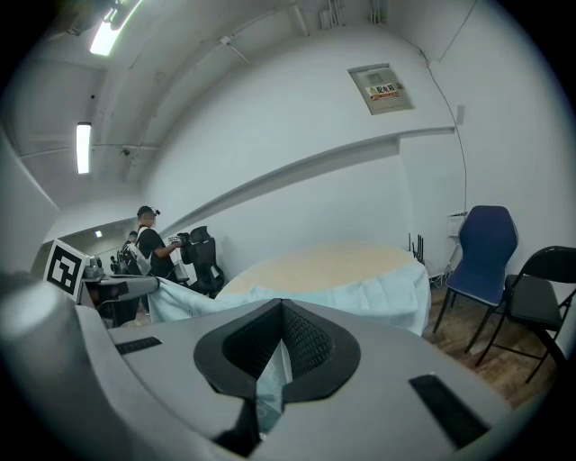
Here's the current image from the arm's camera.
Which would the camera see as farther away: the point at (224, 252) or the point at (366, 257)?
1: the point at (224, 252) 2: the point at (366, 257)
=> 1
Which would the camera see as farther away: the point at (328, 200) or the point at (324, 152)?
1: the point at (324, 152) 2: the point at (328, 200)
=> 2
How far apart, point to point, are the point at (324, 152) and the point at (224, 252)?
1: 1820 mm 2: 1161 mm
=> 1
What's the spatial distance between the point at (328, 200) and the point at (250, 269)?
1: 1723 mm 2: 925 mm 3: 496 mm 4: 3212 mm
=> 2
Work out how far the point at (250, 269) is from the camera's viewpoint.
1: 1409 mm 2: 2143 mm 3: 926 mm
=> 3
